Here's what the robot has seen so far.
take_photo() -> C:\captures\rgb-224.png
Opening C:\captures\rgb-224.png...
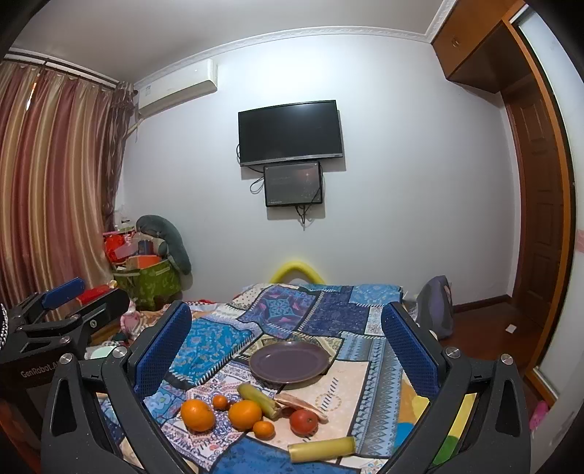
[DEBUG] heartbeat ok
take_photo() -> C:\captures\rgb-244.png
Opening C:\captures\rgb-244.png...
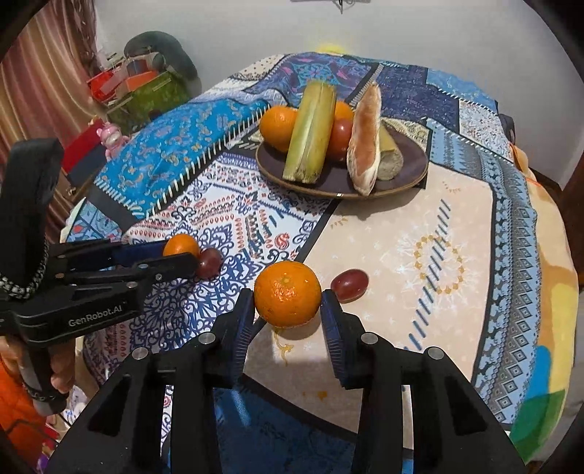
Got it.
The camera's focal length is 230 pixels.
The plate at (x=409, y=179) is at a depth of eighteen centimetres.
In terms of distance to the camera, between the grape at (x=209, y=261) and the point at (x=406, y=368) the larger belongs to the grape at (x=209, y=261).
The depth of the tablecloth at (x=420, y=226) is eighteen centimetres.
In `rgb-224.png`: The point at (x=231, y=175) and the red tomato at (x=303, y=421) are one hundred sixty-three centimetres apart.
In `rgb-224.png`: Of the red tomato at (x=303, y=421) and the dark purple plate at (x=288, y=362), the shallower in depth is the red tomato.
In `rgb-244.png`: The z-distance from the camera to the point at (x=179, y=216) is twenty-three centimetres.
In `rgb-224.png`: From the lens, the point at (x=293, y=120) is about one hundred forty-two centimetres away.
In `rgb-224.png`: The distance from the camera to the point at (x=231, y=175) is one hundred sixty-three centimetres.
